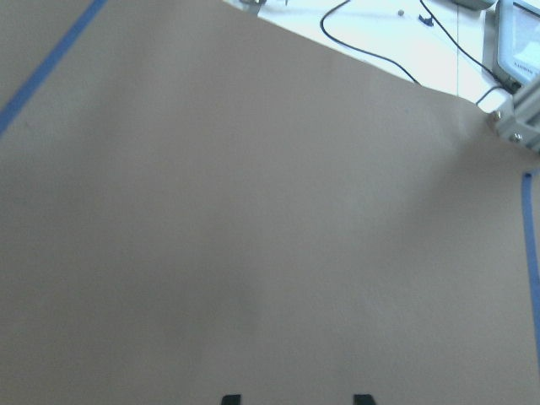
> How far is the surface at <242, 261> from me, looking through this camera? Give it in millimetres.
253
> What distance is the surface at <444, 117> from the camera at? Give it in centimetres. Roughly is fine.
37
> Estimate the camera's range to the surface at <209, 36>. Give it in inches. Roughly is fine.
13
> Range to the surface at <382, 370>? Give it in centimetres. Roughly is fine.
24
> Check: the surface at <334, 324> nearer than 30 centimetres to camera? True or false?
True
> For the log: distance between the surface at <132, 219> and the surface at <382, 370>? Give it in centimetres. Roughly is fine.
18
